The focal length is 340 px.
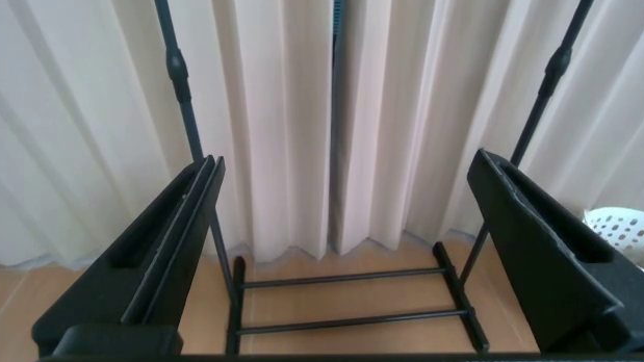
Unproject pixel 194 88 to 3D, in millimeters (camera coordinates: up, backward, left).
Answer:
(231, -845, 320)

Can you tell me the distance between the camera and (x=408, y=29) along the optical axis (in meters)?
0.805

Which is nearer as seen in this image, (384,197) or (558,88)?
(558,88)

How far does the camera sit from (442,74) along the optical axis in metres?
0.919

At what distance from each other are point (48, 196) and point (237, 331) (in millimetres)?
715

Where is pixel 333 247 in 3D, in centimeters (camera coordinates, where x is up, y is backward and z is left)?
(-24.6, -127.8, -4.1)

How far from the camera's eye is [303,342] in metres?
1.051

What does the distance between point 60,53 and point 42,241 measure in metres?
0.762

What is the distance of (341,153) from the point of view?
987mm

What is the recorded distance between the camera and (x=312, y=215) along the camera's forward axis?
44.79 inches

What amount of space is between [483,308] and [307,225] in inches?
25.72

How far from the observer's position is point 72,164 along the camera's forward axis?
3.150ft

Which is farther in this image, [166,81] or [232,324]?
[232,324]

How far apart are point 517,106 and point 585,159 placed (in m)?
0.378

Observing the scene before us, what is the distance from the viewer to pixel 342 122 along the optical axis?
3.030 feet

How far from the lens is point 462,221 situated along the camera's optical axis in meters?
1.334

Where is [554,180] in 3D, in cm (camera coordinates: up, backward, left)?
(0.2, -116.1, -79.1)

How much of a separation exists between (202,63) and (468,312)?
107.5 cm

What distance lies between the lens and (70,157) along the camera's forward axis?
94.3 cm

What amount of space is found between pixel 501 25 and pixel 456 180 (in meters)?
0.474
